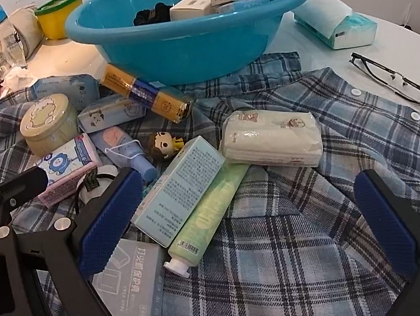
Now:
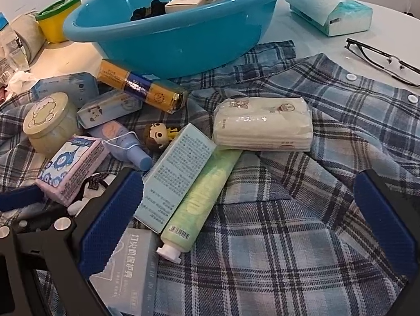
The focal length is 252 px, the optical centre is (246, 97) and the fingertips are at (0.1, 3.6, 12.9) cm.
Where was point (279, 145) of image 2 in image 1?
[289, 160]
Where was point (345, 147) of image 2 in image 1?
[352, 163]
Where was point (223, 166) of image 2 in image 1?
[231, 179]
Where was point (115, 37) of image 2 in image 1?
[121, 42]
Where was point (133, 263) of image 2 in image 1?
[140, 277]
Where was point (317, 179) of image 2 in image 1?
[325, 195]
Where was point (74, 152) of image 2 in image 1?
[74, 158]
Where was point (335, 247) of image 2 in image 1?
[343, 262]
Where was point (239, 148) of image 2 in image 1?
[248, 162]
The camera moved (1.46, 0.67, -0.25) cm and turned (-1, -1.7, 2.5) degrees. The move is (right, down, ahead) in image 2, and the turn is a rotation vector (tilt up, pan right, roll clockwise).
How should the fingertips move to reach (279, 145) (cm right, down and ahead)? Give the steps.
In image 1: (289, 160)
Lens distortion: small
Corrected for the turn = (289, 160) rotated by (1, 1.7, -2.5) degrees = (299, 154)
Disparity in x = 299 − 279 = 20 px
Pixels from centre = 299 − 246 = 53 px
Depth = (focal length × move right − pixels from centre × move ahead) / disparity = (252 × 1.46 − 53 × (-0.25)) / 20 = (367.92 − (-13.25)) / 20 = 381.17 / 20 = 19.1 cm
Right of the camera = (x − centre x) × depth / focal length = (279 − 246) × 19.1 / 252 = 2.5 cm
Down from the camera = (y − centre y) × depth / focal length = (145 − 97) × 19.1 / 252 = 3.6 cm
Offset = (right, down, depth) − fingertips = (2.5, 3.6, 19.1) − (0.1, 3.6, 12.9) = (2.4, 0.0, 6.2) cm
Between the fingers? no
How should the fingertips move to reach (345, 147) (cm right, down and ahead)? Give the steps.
In image 1: (352, 163)
Lens distortion: too large to triangulate
Depth by eye ≈ 19.1 cm
Right of the camera ≈ 8.0 cm
Down from the camera ≈ 4.1 cm
Offset = (right, down, depth) − fingertips = (8.0, 4.1, 19.1) − (0.1, 3.6, 12.9) = (7.9, 0.5, 6.2) cm
Between the fingers? no
